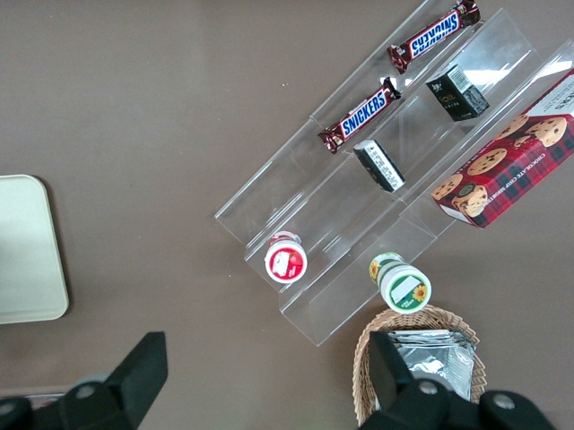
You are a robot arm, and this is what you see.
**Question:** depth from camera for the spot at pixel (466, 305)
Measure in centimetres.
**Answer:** ~64.0cm.

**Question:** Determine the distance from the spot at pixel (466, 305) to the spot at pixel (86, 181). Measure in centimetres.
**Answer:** ~68.7cm.

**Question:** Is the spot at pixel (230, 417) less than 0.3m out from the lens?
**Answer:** Nope.

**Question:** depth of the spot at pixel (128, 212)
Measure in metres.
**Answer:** ~0.597m.

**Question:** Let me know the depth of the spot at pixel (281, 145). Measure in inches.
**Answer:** ~23.1in.

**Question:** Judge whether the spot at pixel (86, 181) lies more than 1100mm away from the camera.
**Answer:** Nope.

